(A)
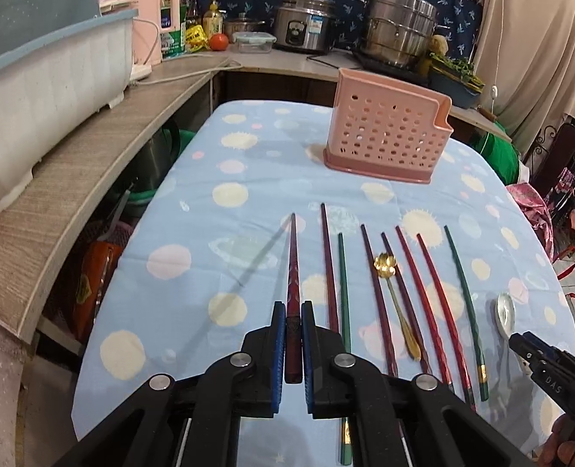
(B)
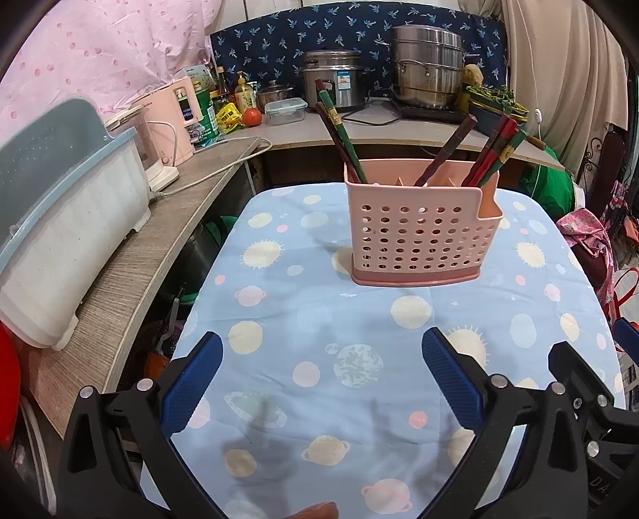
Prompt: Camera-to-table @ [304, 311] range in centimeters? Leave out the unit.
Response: 30.0

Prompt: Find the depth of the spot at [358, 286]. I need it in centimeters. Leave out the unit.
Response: 31.8

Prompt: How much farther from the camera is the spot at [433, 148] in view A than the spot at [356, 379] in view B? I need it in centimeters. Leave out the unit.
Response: 11.6

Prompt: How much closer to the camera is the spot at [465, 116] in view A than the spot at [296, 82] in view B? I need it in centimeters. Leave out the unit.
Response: 27.3

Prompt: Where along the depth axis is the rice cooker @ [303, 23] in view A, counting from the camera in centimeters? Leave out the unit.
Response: 76.0

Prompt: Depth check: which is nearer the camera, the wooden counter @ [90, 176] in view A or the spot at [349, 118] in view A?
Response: wooden counter @ [90, 176] in view A

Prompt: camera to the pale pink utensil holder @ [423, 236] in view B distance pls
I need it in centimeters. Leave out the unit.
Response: 24.8

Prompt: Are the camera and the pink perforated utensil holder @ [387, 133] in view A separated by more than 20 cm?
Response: yes

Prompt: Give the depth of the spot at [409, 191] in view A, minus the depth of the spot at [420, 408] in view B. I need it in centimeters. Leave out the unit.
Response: 17.4

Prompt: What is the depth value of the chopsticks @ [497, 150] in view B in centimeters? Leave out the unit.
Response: 16.5

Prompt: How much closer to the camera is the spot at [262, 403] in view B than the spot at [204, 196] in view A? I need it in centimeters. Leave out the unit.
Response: 9.8

